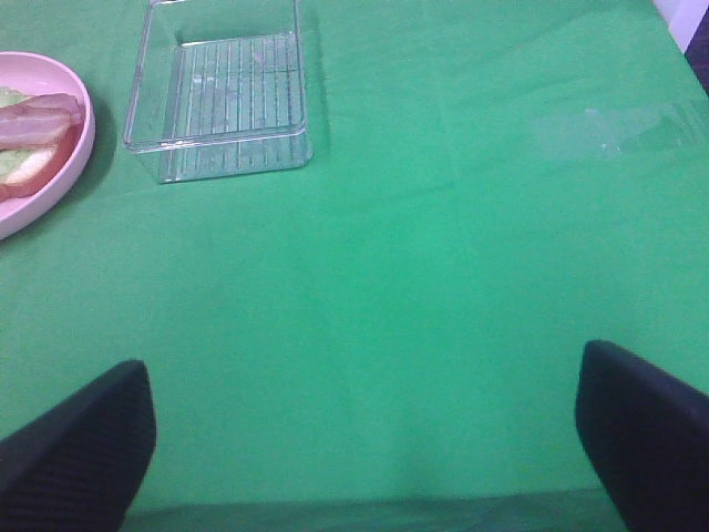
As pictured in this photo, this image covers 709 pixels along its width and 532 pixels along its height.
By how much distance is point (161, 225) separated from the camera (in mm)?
404

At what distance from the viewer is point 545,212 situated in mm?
388

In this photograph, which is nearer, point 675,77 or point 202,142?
point 202,142

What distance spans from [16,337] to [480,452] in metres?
0.298

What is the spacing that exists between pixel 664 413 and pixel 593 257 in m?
0.296

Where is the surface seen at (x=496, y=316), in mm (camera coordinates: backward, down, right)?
(-347, 44, 89)

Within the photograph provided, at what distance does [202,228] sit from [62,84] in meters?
0.195

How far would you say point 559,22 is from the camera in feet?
1.637

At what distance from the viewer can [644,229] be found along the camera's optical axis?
375mm

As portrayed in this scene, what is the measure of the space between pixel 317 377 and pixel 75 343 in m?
0.158

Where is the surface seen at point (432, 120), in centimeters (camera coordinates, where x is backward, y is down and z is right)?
(-44.5, -10.1, 6.3)

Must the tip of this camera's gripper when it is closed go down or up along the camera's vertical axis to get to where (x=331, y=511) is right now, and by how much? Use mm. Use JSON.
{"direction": "down", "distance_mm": 109}

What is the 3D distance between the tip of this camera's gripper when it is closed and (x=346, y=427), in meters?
0.209

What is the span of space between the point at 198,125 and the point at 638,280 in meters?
0.345

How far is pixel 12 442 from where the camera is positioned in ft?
0.282

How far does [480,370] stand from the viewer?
32.9 centimetres

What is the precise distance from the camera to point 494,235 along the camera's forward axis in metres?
0.380

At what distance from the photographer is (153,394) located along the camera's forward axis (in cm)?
33.5

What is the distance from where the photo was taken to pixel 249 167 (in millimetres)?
425

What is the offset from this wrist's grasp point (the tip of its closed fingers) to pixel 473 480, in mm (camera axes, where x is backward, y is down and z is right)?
(-177, 94, 63)

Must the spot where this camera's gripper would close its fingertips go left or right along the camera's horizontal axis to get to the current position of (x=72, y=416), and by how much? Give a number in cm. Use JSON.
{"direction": "left", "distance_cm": 4.7}

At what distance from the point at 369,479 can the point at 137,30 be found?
1.495 ft

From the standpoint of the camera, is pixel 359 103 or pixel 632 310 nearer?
pixel 632 310

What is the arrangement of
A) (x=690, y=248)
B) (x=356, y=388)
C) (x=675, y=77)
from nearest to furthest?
(x=356, y=388) → (x=690, y=248) → (x=675, y=77)

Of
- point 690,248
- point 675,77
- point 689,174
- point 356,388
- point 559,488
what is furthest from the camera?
point 675,77

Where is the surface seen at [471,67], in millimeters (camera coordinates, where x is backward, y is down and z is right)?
(-476, -153, 100)

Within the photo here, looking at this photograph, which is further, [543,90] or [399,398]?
[543,90]
